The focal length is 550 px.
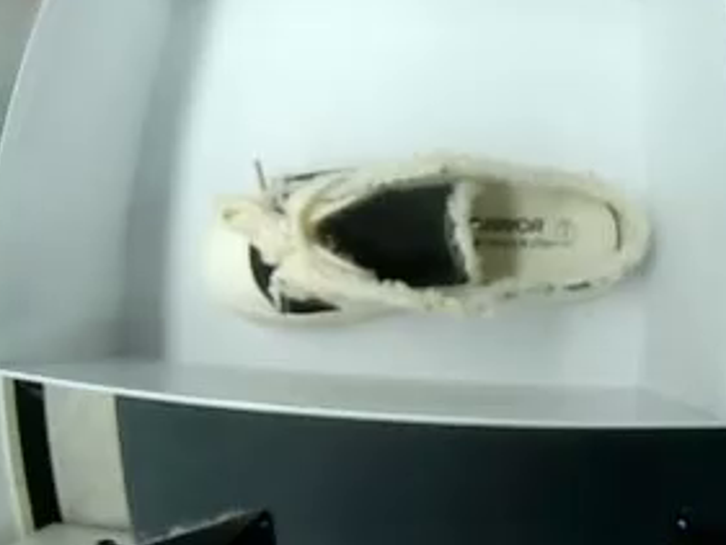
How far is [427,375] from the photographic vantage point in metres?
0.336

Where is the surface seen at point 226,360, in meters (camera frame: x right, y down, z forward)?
(-0.095, 0.058, 0.364)

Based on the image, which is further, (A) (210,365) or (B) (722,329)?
(A) (210,365)

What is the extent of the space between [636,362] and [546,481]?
3.81 inches

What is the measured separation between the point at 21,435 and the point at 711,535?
5.056 ft

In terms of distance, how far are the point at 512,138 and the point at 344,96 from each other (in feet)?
0.385

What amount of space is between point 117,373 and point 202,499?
0.413 feet

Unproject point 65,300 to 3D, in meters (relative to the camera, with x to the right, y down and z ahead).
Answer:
(-0.200, 0.013, 0.326)

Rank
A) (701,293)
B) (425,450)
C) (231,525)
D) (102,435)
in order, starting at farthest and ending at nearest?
(102,435)
(425,450)
(701,293)
(231,525)

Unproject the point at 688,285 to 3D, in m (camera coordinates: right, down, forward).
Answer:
(0.162, 0.004, 0.240)

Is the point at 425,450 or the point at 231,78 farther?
the point at 231,78

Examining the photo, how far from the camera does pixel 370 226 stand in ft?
0.939

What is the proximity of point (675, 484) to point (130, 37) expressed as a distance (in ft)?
1.648

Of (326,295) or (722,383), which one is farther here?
(326,295)

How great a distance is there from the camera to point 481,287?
259 mm

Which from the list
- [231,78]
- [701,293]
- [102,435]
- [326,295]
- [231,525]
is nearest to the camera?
[231,525]

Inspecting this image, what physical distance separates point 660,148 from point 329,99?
0.718ft

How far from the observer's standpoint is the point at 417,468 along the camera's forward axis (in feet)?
1.094

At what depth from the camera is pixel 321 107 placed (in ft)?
1.206

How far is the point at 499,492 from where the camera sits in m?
0.322

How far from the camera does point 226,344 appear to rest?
365 mm

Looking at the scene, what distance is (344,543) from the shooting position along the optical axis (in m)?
0.337

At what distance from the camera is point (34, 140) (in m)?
0.286
